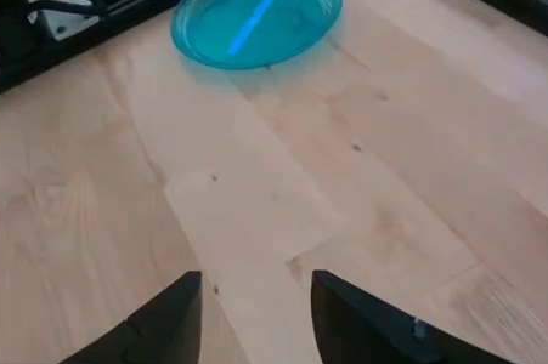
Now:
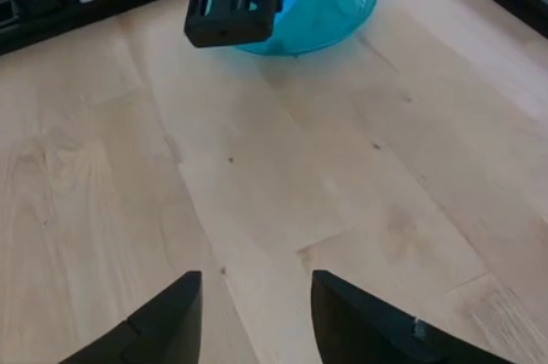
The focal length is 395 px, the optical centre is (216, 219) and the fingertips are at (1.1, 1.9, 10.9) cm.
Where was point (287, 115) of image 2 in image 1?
[265, 128]
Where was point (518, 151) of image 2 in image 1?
[500, 137]
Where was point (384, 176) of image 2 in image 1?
[367, 177]
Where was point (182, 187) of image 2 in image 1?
[169, 210]
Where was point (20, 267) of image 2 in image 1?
[19, 307]
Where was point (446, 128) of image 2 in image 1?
[425, 122]
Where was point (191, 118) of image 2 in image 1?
[172, 141]
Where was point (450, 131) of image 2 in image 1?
[429, 125]
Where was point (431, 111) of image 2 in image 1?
[409, 106]
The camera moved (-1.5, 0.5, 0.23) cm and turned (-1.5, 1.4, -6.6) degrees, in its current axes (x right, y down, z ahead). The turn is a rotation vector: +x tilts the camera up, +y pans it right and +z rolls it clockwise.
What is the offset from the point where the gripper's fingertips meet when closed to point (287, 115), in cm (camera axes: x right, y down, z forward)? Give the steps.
In image 1: (265, 128)
Lens distortion: small
Without the rotation = (265, 128) rotated by (1.5, -1.4, 6.6) degrees = (266, 123)
Disparity in x = 266 - 287 = -21 px
Pixels from centre = 266 - 216 = 50 px
Depth = (focal length × move right - pixels from centre × move ahead) / disparity = (395 × (-1.5) - 50 × 0.23) / (-21) = (-592.5 - 11.5) / (-21) = -604 / (-21) = 28.8 cm
Right of the camera = (x - centre x) × depth / focal length = (287 - 216) × 28.8 / 395 = 5.2 cm
Down from the camera = (y - centre y) × depth / focal length = (115 - 219) × 28.8 / 395 = -7.6 cm
Offset = (right, down, depth) - fingertips = (5.2, -7.6, 28.8) - (1.1, 1.9, 10.9) = (4.1, -9.5, 17.9) cm
Between the fingers? no
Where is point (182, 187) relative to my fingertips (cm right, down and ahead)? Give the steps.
In image 1: (169, 210)
Lens distortion: small
Without the rotation = (169, 210) rotated by (1.5, -1.4, 6.6) degrees = (161, 194)
Disparity in x = 161 - 182 = -21 px
Pixels from centre = 161 - 216 = -55 px
Depth = (focal length × move right - pixels from centre × move ahead) / disparity = (395 × (-1.5) - (-55) × 0.23) / (-21) = (-592.5 - (-12.65)) / (-21) = -579.85 / (-21) = 27.6 cm
Right of the camera = (x - centre x) × depth / focal length = (182 - 216) × 27.6 / 395 = -2.4 cm
Down from the camera = (y - centre y) × depth / focal length = (187 - 219) × 27.6 / 395 = -2.2 cm
Offset = (right, down, depth) - fingertips = (-2.4, -2.2, 27.6) - (1.1, 1.9, 10.9) = (-3.5, -4.1, 16.7) cm
Between the fingers? no
